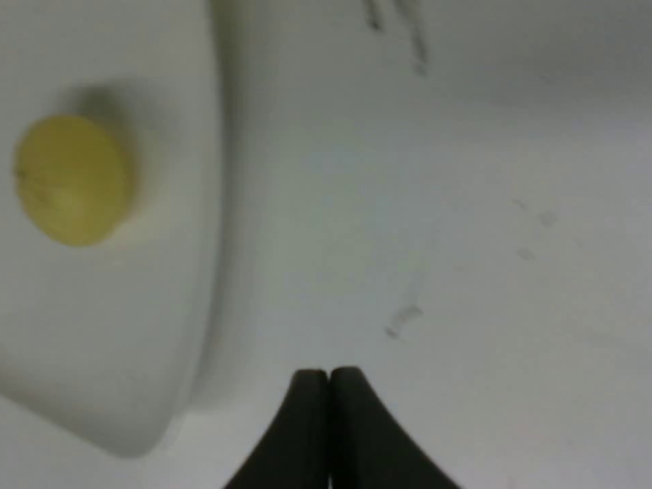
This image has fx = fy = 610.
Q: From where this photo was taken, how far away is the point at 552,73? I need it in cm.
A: 20.7 centimetres from the camera.
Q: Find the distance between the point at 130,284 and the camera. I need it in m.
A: Depth: 0.281 metres.
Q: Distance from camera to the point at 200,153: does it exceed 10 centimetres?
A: yep
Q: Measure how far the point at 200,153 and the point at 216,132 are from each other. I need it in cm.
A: I get 1.1 centimetres.
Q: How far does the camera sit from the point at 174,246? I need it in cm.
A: 27.0 centimetres.
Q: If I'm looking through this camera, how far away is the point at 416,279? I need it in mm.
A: Maybe 229 millimetres.
